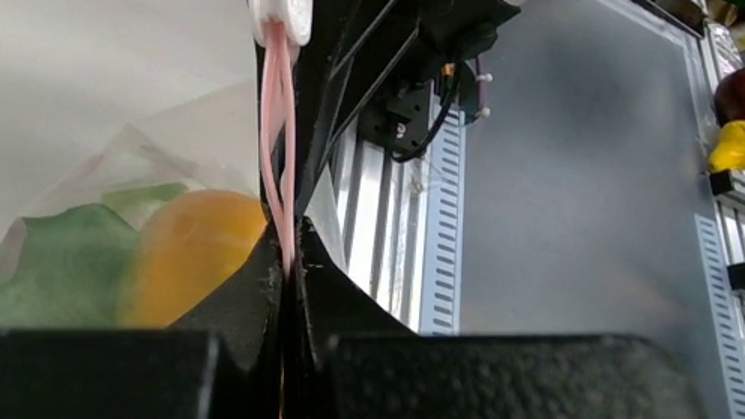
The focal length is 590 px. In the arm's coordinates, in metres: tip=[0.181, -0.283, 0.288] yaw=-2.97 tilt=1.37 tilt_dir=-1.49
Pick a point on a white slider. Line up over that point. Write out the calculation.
White slider: pixel (278, 5)
Spot straight below the gripper: (127, 366)
Gap right in the picture ~ -0.018 m, ignoring height (the point only appears right of the landing spot because of the viewpoint)
Gap up in the picture ~ 0.035 m
Picture right, in the arm's axes = (cos(yaw), sin(yaw)) = (cos(-2.97), sin(-2.97)) = (-0.985, -0.171)
Picture up, in the arm's axes = (-sin(yaw), cos(yaw)) = (0.171, -0.985)
Move = gap right * picture right + gap up * picture up = -0.018 * (-0.985, -0.171) + 0.035 * (0.171, -0.985) = (0.024, -0.031) m
Goal = tip + move = (0.181, -0.283) + (0.024, -0.031) = (0.205, -0.314) m
Length of the move = sqrt(0.024**2 + (-0.031)**2) = 0.039 m
Lined up already (within 0.02 m)? 0.039 >= 0.02, so no
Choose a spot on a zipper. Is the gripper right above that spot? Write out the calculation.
Zipper: pixel (277, 140)
Spot straight below the gripper: (127, 366)
Gap right in the picture ~ -0.010 m, ignoring height (the point only appears right of the landing spot because of the viewpoint)
Gap up in the picture ~ 0.014 m
Picture right, in the arm's axes = (cos(yaw), sin(yaw)) = (cos(-2.97), sin(-2.97)) = (-0.985, -0.171)
Picture up, in the arm's axes = (-sin(yaw), cos(yaw)) = (0.171, -0.985)
Move = gap right * picture right + gap up * picture up = -0.010 * (-0.985, -0.171) + 0.014 * (0.171, -0.985) = (0.012, -0.012) m
Goal = tip + move = (0.181, -0.283) + (0.012, -0.012) = (0.193, -0.295) m
Length of the move = sqrt(0.012**2 + (-0.012)**2) = 0.017 m
Lined up (within 0.02 m)? 0.017 < 0.02, so yes
